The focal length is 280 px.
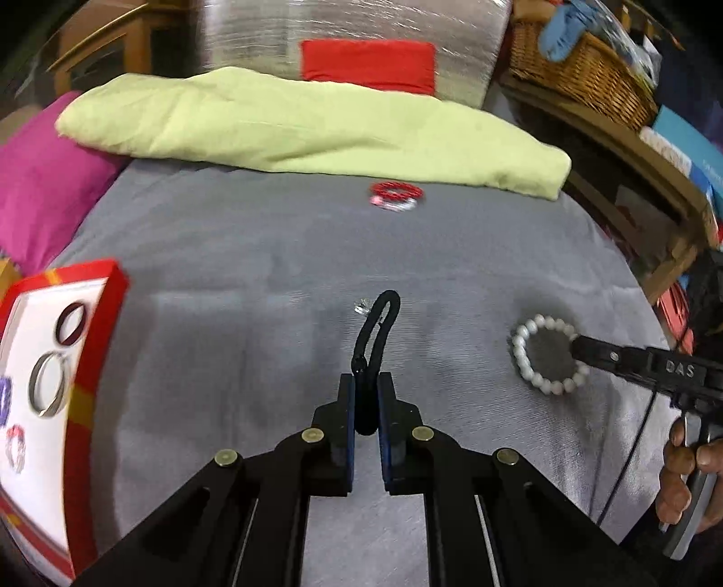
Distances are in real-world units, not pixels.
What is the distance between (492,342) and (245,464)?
192 millimetres

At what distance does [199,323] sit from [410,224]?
0.22m

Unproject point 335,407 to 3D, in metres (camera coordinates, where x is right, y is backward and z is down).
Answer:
(-0.009, -0.095, 0.035)

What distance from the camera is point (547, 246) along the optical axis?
0.31 metres

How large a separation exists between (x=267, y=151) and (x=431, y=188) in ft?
0.73

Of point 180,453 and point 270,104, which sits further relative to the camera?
point 270,104

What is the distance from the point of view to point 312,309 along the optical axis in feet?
0.66

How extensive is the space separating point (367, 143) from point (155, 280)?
30.4 cm

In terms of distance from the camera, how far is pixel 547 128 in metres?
0.68

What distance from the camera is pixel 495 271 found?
0.832 feet

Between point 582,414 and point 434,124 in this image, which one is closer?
point 582,414

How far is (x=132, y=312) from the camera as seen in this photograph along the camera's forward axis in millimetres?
173

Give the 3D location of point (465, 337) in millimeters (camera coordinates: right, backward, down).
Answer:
(80, -200, 21)

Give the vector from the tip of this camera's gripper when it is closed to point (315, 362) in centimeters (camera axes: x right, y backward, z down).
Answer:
(-2.9, -4.5, 0.0)

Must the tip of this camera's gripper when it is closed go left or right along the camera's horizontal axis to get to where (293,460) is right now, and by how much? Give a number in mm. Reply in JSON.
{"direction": "left", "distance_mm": 19}

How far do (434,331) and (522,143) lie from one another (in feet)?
1.33

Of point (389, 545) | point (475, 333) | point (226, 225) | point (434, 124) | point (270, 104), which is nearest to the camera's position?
point (389, 545)

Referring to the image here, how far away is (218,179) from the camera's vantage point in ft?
1.00

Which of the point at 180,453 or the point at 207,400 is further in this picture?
the point at 207,400

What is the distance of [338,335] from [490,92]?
107.1 cm

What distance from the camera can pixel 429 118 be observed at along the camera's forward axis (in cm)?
36.5

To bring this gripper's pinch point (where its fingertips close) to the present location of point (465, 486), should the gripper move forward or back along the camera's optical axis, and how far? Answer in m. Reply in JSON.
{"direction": "back", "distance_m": 0.076}

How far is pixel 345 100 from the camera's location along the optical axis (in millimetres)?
310

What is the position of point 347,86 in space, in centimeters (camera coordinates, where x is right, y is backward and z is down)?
(-2.8, -45.4, -47.8)

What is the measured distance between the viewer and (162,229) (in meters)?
0.24

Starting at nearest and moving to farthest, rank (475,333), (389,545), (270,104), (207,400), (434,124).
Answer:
(389,545)
(207,400)
(475,333)
(270,104)
(434,124)

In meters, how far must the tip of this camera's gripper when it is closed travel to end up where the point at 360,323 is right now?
0.07
